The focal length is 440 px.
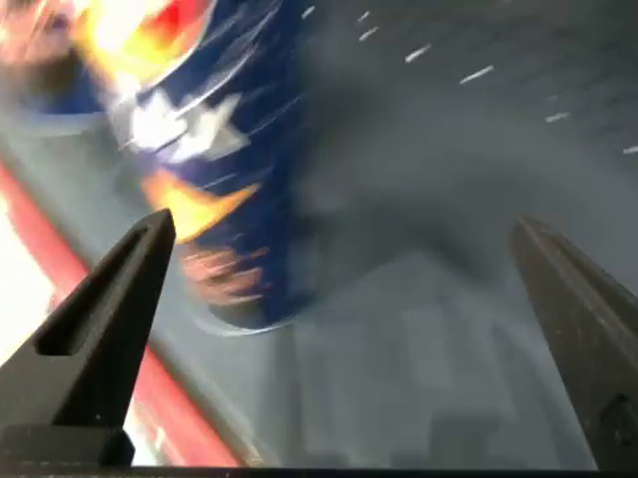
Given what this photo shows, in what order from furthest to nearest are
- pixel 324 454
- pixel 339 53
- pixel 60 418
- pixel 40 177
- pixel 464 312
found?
pixel 339 53 > pixel 40 177 > pixel 464 312 > pixel 324 454 > pixel 60 418

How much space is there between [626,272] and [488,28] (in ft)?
0.590

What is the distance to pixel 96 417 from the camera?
0.243ft

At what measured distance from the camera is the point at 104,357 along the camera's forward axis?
7.8 cm

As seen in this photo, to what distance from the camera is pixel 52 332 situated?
78 millimetres

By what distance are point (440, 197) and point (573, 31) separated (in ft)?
0.410

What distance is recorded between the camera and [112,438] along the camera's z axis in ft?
0.198

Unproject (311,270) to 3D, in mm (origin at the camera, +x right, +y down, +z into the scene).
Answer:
(-4, 18, 247)

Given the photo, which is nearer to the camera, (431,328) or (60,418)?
(60,418)

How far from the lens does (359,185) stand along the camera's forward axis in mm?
294

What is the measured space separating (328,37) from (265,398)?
1.030 ft

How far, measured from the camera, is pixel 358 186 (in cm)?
29.3

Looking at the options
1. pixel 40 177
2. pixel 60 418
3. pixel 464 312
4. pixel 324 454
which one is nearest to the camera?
pixel 60 418

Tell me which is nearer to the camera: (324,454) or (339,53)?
(324,454)

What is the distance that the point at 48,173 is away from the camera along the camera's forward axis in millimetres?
298

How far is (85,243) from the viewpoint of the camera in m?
0.257

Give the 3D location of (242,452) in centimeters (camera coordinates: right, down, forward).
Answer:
(-3.3, 9.3, 18.8)

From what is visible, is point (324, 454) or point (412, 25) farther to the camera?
point (412, 25)

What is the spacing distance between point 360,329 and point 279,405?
0.055 m

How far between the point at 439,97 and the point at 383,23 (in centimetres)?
7.8

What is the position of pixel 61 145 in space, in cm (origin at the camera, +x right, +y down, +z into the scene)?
(-19.0, -6.9, 31.6)

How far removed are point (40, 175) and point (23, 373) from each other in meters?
0.278

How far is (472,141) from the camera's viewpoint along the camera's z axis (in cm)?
31.5
